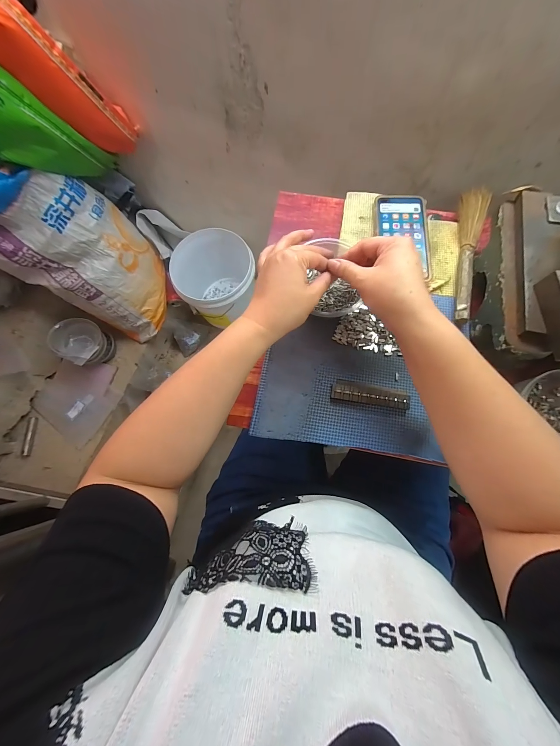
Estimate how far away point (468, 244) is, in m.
0.384
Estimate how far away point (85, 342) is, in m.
0.776
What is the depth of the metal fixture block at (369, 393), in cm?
35.4
